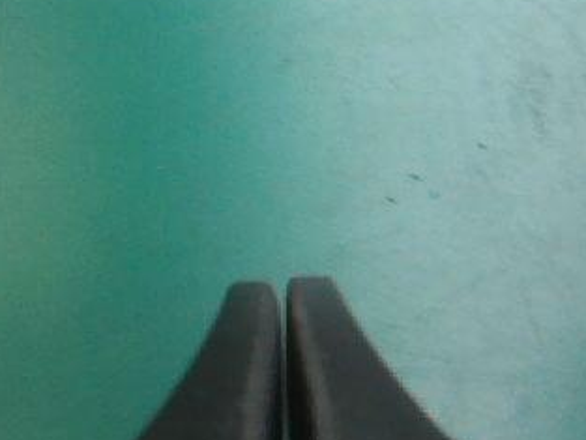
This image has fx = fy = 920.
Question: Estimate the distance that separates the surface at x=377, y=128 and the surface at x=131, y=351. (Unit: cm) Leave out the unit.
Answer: 12.8

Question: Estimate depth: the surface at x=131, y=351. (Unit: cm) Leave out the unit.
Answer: 34.3

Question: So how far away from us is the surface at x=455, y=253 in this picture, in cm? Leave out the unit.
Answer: 34.9

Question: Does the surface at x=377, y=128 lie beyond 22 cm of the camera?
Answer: yes

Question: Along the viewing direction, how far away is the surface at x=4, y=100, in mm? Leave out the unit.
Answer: 389

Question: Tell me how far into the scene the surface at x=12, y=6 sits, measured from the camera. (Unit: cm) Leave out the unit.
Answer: 40.9

